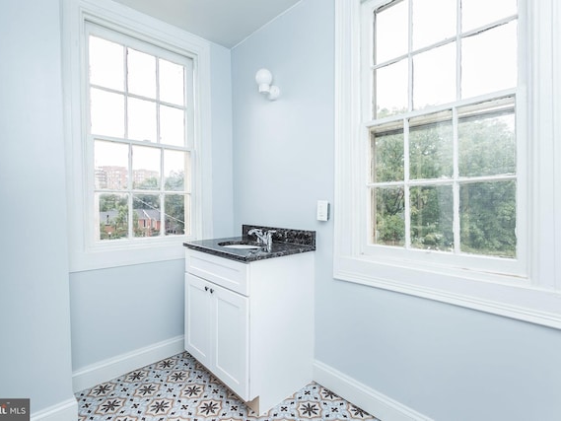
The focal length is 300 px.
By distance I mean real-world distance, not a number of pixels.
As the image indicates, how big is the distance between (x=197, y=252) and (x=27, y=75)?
4.32 ft

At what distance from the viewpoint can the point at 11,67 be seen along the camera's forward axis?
4.76ft

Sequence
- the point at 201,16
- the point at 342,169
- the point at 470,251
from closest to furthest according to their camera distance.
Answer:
the point at 470,251 → the point at 342,169 → the point at 201,16

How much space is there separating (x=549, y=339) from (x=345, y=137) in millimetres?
1303

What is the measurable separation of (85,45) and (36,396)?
81.9 inches

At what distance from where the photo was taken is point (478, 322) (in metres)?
1.32

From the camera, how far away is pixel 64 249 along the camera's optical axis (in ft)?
5.27

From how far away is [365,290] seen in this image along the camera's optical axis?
5.68ft

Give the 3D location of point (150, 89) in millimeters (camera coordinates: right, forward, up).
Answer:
(-995, 2287, 928)

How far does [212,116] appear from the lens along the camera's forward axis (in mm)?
2548

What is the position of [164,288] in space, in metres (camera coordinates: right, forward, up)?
(-0.89, 2.30, -0.60)

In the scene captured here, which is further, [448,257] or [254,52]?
[254,52]

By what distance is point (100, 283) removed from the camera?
1.99 metres

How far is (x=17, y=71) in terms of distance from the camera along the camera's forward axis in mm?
1465

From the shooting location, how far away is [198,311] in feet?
6.62

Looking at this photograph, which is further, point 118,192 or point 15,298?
point 118,192

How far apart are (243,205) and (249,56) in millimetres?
1226

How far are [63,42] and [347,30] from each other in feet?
5.65

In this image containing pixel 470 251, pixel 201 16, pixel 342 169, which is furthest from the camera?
pixel 201 16

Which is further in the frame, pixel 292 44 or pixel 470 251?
pixel 292 44

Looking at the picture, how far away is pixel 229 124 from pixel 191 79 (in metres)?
0.47

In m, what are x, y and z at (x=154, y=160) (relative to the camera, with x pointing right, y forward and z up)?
(-0.97, 2.30, 0.39)

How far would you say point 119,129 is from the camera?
7.02ft
